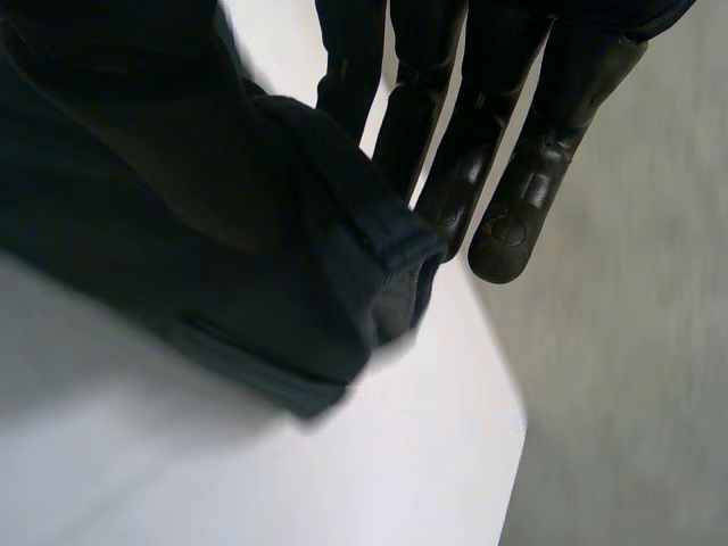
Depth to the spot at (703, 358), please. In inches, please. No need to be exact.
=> Its depth is about 21 inches.
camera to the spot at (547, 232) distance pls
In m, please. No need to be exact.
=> About 0.59 meters from the camera.
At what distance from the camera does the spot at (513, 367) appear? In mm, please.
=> I'd estimate 660 millimeters.
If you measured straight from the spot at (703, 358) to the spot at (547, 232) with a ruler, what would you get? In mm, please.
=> My estimate is 240 millimeters.
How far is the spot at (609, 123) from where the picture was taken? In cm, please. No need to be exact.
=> Around 53 centimeters.
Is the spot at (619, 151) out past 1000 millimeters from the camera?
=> nope
